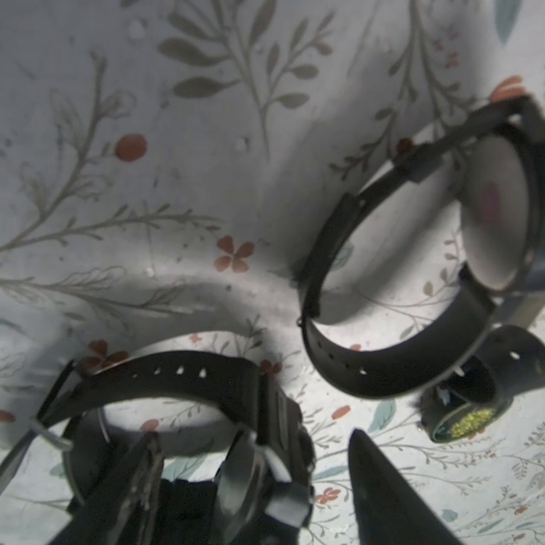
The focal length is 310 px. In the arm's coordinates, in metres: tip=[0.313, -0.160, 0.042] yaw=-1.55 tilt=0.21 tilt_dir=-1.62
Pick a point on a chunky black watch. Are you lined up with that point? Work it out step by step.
Chunky black watch: at (268, 424)
Where the gripper would land: (251, 445)
Error right in the picture: about 0.003 m
Error up in the picture: about 0.015 m
Picture right, in the arm's axes = (cos(yaw), sin(yaw)) = (cos(-1.55), sin(-1.55)) = (0.021, -1.000)
Picture up, in the arm's axes = (-sin(yaw), cos(yaw)) = (1.000, 0.021)
Move = error right * picture right + error up * picture up = 0.003 * (0.021, -1.000) + 0.015 * (1.000, 0.021) = (0.015, -0.003) m
New position = tip + move = (0.313, -0.160) + (0.015, -0.003) = (0.328, -0.163) m
Length of the move = sqrt(0.015^2 + (-0.003)^2) = 0.015 m
Lined up (within 0.02 m)? 0.015 < 0.02, so yes
